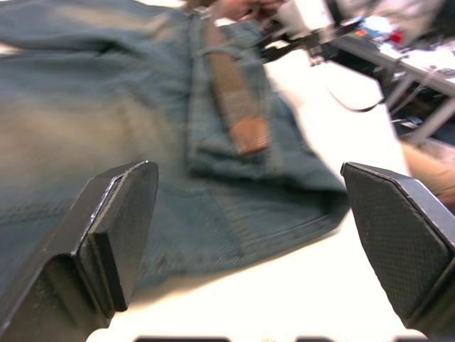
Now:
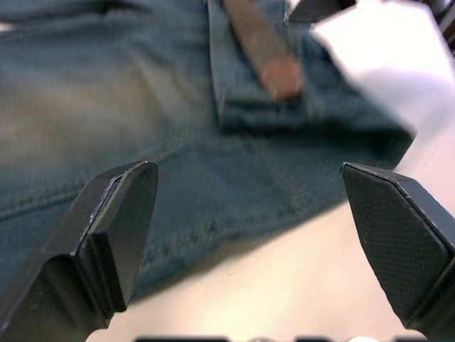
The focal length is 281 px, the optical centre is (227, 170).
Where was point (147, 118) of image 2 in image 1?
[123, 152]
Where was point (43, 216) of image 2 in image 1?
[3, 231]
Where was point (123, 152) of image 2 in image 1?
hidden
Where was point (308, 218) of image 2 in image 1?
[254, 263]
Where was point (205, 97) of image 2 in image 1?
[180, 141]
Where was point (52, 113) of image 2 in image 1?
[34, 135]
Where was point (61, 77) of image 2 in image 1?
[49, 103]
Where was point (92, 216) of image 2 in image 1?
on the gripper
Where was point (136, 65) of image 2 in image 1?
[122, 103]
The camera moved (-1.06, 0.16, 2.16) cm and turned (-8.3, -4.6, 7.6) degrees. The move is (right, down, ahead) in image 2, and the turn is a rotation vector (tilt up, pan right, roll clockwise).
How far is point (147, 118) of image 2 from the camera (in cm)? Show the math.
Match in image 1: (123, 152)
Lens distortion: small
With the camera's turn undone = (123, 152) rotated by (8.3, 4.6, -7.6) degrees = (142, 124)
Disparity in y = 124 - 118 = 6 px, too small to triangulate
Depth ≈ 22.0 cm
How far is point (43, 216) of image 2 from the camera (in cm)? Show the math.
Match in image 1: (3, 231)
Lens distortion: small
With the camera's turn undone = (3, 231) rotated by (8.3, 4.6, -7.6) degrees = (49, 212)
Disparity in x = 49 - 43 = 6 px, too small to triangulate
Depth ≈ 15.2 cm
